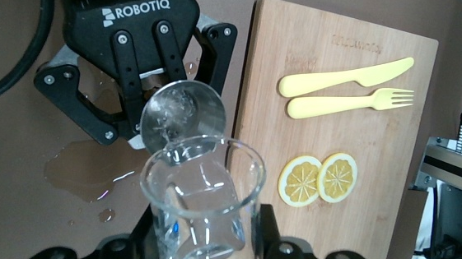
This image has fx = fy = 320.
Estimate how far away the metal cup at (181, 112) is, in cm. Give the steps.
True span ≈ 4.3 cm
Opposite edges: (140, 123), (221, 103)
Apparent span = sqrt((221 - 140)^2 + (123 - 103)^2) = 83 px
Depth = focal length * true span / apparent span = 320 * 4.3 / 83 = 16.6 cm
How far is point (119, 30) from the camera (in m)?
0.163
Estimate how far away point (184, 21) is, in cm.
17.7
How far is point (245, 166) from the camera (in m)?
0.159
